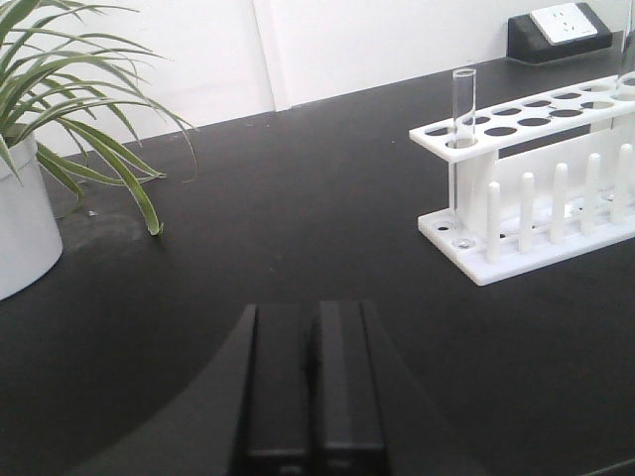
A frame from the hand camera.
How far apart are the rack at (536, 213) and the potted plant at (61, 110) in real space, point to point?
approx. 44.4cm

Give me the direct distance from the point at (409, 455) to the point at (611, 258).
approx. 36.6cm

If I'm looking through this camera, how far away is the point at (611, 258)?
approx. 36.7cm

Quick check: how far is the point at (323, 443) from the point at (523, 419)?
approx. 23.4cm

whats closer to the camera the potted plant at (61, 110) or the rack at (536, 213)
the rack

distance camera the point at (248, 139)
approx. 76.4cm

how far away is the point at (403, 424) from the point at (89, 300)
approx. 42.0cm

